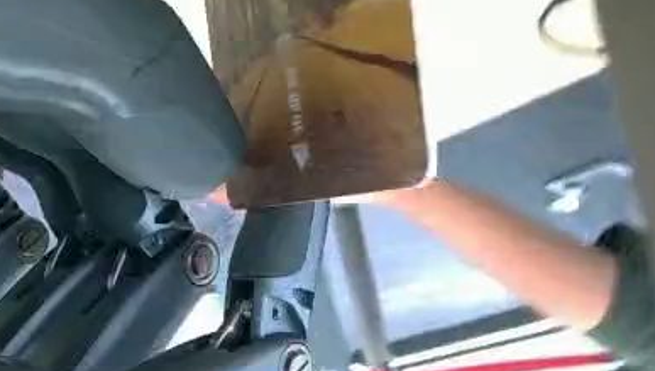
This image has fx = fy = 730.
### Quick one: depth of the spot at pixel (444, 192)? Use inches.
Looks like 26.0 inches.

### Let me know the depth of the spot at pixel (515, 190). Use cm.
Roughly 343.3 centimeters from the viewpoint.

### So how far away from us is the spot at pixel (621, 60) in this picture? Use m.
Looks like 0.283 meters.

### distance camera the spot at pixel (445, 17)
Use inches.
That's 19.2 inches.

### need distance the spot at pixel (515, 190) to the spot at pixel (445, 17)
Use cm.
They're about 304.6 centimeters apart.

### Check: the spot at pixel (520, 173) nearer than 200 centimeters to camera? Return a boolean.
false

